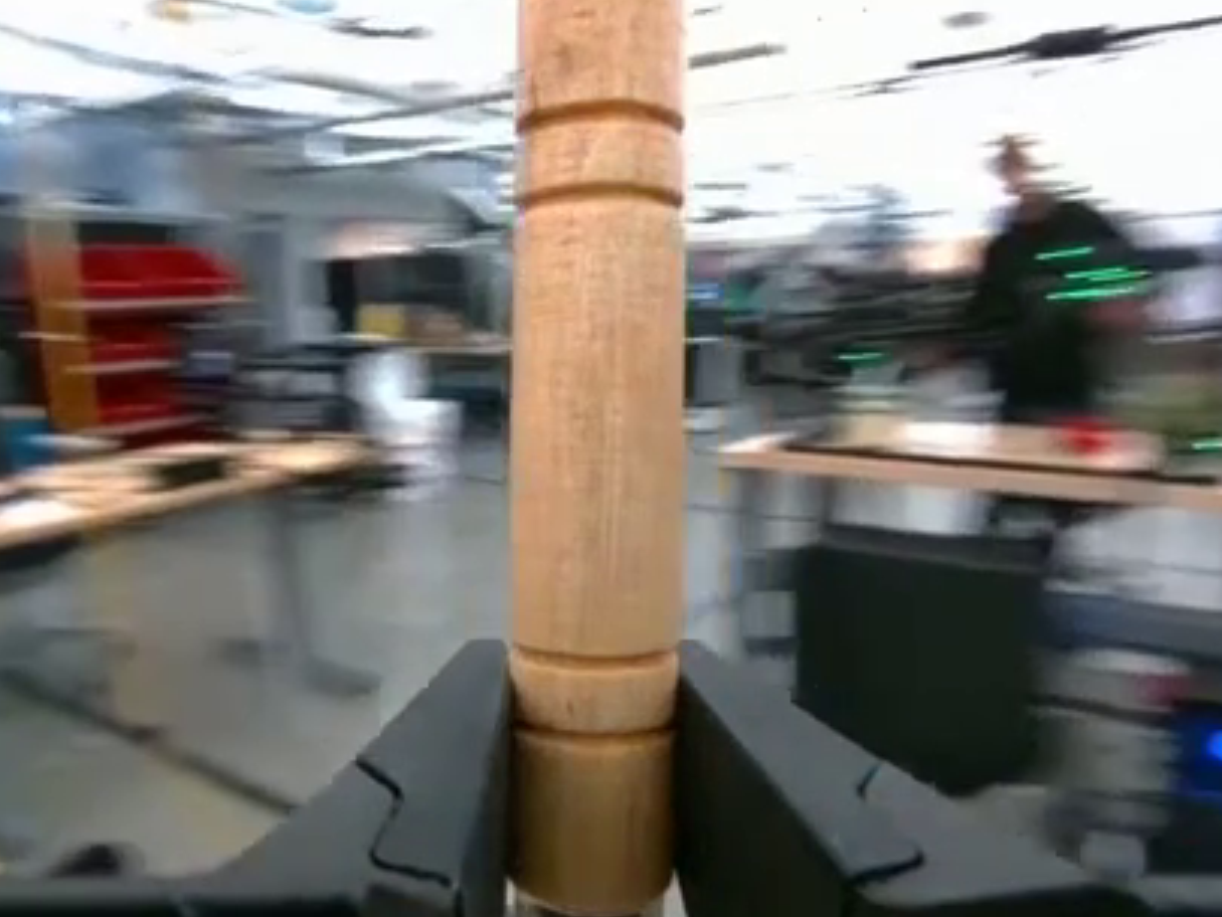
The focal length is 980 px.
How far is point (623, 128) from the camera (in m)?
0.088
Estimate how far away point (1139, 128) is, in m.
3.513
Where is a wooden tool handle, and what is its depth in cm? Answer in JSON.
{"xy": [601, 10], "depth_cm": 8.8}
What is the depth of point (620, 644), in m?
0.088
